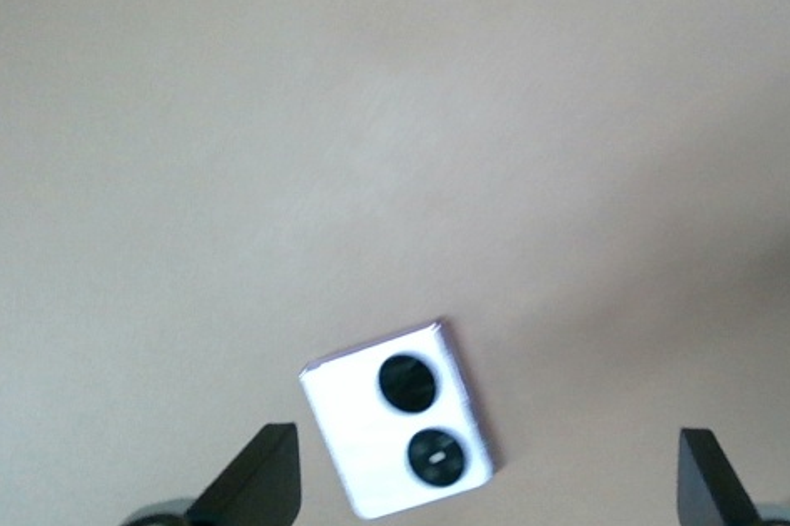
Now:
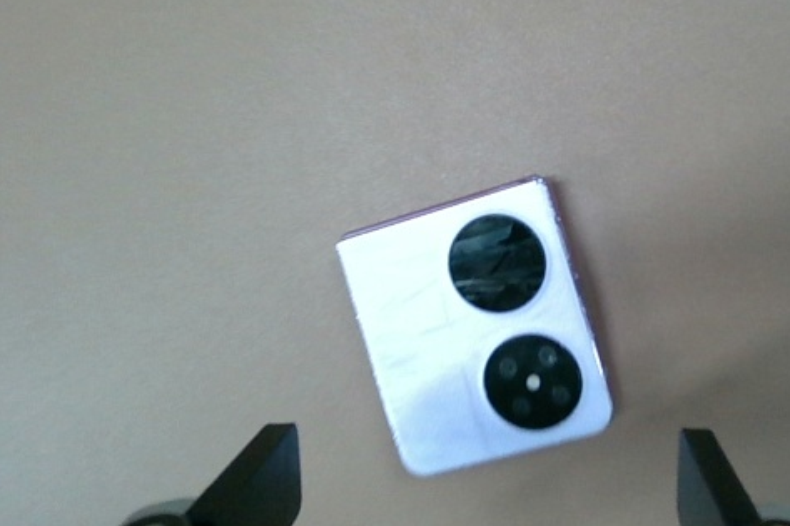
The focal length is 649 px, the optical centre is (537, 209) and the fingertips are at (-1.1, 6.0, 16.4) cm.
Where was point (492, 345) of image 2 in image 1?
[409, 435]
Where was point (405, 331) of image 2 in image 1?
[351, 427]
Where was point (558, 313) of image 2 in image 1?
[449, 414]
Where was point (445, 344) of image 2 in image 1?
[378, 435]
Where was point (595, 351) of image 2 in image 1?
[477, 433]
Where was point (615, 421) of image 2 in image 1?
[496, 473]
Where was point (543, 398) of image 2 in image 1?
[443, 467]
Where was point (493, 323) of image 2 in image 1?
[409, 421]
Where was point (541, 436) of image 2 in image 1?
[445, 490]
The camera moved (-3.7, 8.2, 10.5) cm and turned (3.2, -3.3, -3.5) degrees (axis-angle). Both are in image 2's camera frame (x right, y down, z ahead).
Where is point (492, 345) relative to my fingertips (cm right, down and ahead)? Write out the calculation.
Match in image 1: (409, 435)
Lens distortion: small
With the camera's turn undone = (409, 435) rotated by (-3.2, 3.3, 3.5) degrees = (430, 467)
Disparity in y = 467 - 345 = 122 px
Pixels from centre = 467 - 209 = 258 px
Depth = (focal length * move down - pixels from centre * move ahead) / disparity = (649 * 8.2 - 258 * 10.5) / 122 = (5321.8 - 2709) / 122 = 2612.8 / 122 = 21.4 cm
Right of the camera = (x - centre x) * depth / focal length = (492 - 537) * 21.4 / 649 = -1.5 cm
Down from the camera = (y - centre y) * depth / focal length = (345 - 209) * 21.4 / 649 = 4.5 cm
From the fingertips = (right, down, depth) - fingertips = (-1.5, 4.5, 21.4) - (-1.1, 6.0, 16.4) = (-0.4, -1.5, 5.0) cm
Between the fingers? no
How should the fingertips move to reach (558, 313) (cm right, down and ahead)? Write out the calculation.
Match in image 1: (449, 414)
Lens distortion: small
With the camera's turn undone = (449, 414) rotated by (-3.2, 3.3, 3.5) degrees = (472, 448)
Disparity in y = 448 - 313 = 135 px
Pixels from centre = 448 - 209 = 239 px
Depth = (focal length * move down - pixels from centre * move ahead) / disparity = (649 * 8.2 - 239 * 10.5) / 135 = (5321.8 - 2509.5) / 135 = 2812.3 / 135 = 20.8 cm
Right of the camera = (x - centre x) * depth / focal length = (558 - 537) * 20.8 / 649 = 0.7 cm
Down from the camera = (y - centre y) * depth / focal length = (313 - 209) * 20.8 / 649 = 3.3 cm
From the fingertips = (right, down, depth) - fingertips = (0.7, 3.3, 20.8) - (-1.1, 6.0, 16.4) = (1.8, -2.7, 4.4) cm
Between the fingers? no
